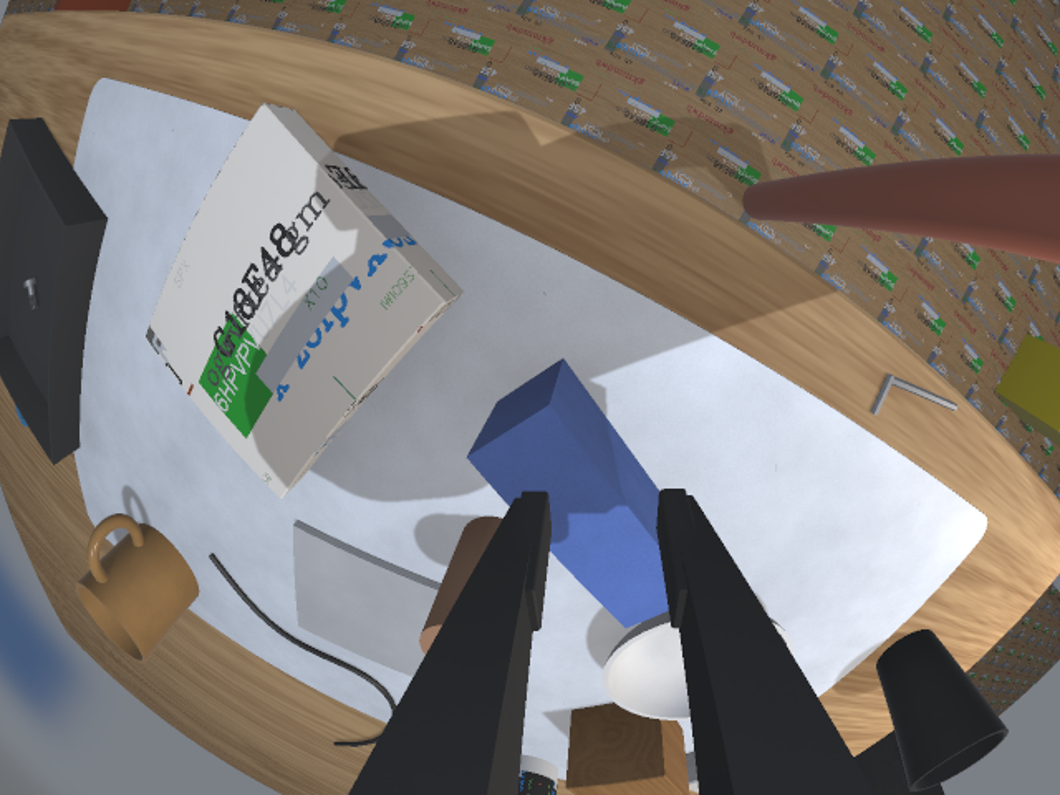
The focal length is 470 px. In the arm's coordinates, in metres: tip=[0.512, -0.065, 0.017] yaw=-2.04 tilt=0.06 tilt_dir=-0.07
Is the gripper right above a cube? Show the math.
Cube: pixel (625, 754)
Going straight down, the gripper lands at: (605, 407)
Gap right in the picture: about 0.011 m
Gap up in the picture: about -0.204 m
Picture right, in the arm's axes = (cos(yaw), sin(yaw)) = (cos(-2.04), sin(-2.04)) = (-0.452, -0.892)
Picture up, in the arm's axes = (-sin(yaw), cos(yaw)) = (0.892, -0.452)
Move = gap right * picture right + gap up * picture up = 0.011 * (-0.452, -0.892) + (-0.204) * (0.892, -0.452) = (-0.187, 0.082) m
Target = tip + move = (0.512, -0.065) + (-0.187, 0.082) = (0.325, 0.017) m
Length of the move = sqrt((-0.187)^2 + 0.082^2) = 0.204 m
Lined up (within 0.02 m)? 0.204 >= 0.02, so no
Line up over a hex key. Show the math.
Hex key: pixel (908, 388)
Going straight down, the gripper lands at: (605, 407)
Gap right in the picture: about 0.131 m
Gap up in the picture: about 0.008 m
Picture right, in the arm's axes = (cos(yaw), sin(yaw)) = (cos(-2.04), sin(-2.04)) = (-0.452, -0.892)
Picture up, in the arm's axes = (-sin(yaw), cos(yaw)) = (0.892, -0.452)
Move = gap right * picture right + gap up * picture up = 0.131 * (-0.452, -0.892) + 0.008 * (0.892, -0.452) = (-0.052, -0.120) m
Target = tip + move = (0.512, -0.065) + (-0.052, -0.120) = (0.460, -0.185) m
Length of the move = sqrt((-0.052)^2 + (-0.120)^2) = 0.131 m
Already lined up (within 0.02 m)? 0.131 >= 0.02, so no
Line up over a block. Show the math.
Block: pixel (582, 489)
Going straight down, the gripper lands at: (605, 407)
Gap right in the picture: about -0.007 m
Gap up in the picture: about -0.008 m
Picture right, in the arm's axes = (cos(yaw), sin(yaw)) = (cos(-2.04), sin(-2.04)) = (-0.452, -0.892)
Picture up, in the arm's axes = (-sin(yaw), cos(yaw)) = (0.892, -0.452)
Move = gap right * picture right + gap up * picture up = -0.007 * (-0.452, -0.892) + (-0.008) * (0.892, -0.452) = (-0.004, 0.010) m
Target = tip + move = (0.512, -0.065) + (-0.004, 0.010) = (0.508, -0.055) m
Length of the move = sqrt((-0.004)^2 + 0.010^2) = 0.011 m
Already lined up (within 0.02 m)? 0.011 < 0.02, so yes
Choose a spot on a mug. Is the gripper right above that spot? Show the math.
Mug: pixel (136, 585)
Going straight down, the gripper lands at: (605, 407)
Gap right in the picture: about -0.312 m
Gap up in the picture: about -0.110 m
Picture right, in the arm's axes = (cos(yaw), sin(yaw)) = (cos(-2.04), sin(-2.04)) = (-0.452, -0.892)
Picture up, in the arm's axes = (-sin(yaw), cos(yaw)) = (0.892, -0.452)
Move = gap right * picture right + gap up * picture up = -0.312 * (-0.452, -0.892) + (-0.110) * (0.892, -0.452) = (0.043, 0.328) m
Target = tip + move = (0.512, -0.065) + (0.043, 0.328) = (0.555, 0.263) m
Length of the move = sqrt(0.043^2 + 0.328^2) = 0.331 m
Lined up (within 0.02 m)? 0.331 >= 0.02, so no
